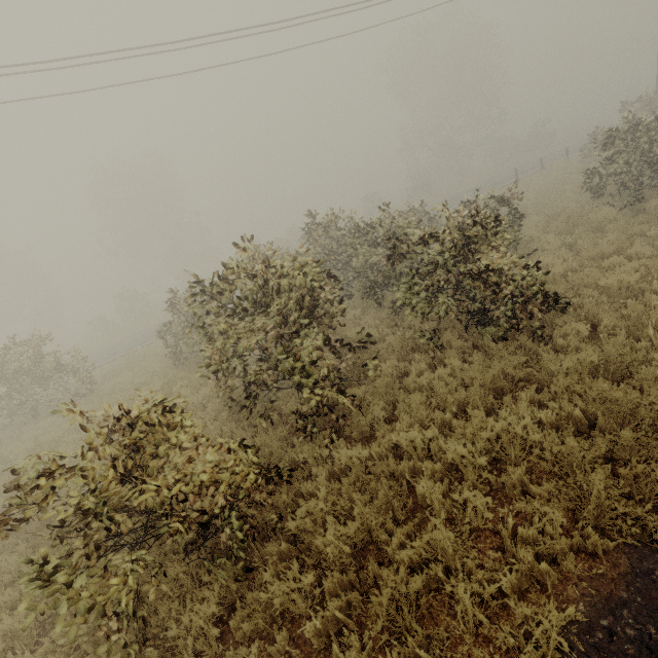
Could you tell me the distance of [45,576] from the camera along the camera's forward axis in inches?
122

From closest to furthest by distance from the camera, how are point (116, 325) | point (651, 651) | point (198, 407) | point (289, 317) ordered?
point (651, 651)
point (289, 317)
point (198, 407)
point (116, 325)

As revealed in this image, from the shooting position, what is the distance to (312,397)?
5.16 metres

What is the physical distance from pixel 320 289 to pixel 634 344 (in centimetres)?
538

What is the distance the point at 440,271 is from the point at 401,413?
2.71 metres

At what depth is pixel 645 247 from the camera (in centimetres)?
788

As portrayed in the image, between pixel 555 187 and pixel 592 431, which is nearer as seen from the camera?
pixel 592 431

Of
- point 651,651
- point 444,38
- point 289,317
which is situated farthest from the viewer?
point 444,38

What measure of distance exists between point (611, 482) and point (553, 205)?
614 inches

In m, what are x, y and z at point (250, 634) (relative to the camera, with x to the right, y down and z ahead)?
(-0.89, 3.46, 3.72)

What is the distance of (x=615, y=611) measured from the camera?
289cm

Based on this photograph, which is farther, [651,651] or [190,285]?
[190,285]

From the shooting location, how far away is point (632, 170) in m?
10.4

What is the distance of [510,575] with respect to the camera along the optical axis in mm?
3393

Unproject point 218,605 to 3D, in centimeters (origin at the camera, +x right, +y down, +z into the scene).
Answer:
(-135, 338, 403)

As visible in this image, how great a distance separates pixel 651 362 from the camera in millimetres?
5070

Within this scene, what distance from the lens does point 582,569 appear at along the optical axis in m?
3.23

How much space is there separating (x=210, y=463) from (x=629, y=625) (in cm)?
408

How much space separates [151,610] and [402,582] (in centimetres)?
323

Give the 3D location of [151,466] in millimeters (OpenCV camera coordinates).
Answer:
(-2158, 1670, 4004)

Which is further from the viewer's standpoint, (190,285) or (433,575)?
(190,285)

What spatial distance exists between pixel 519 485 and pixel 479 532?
76cm
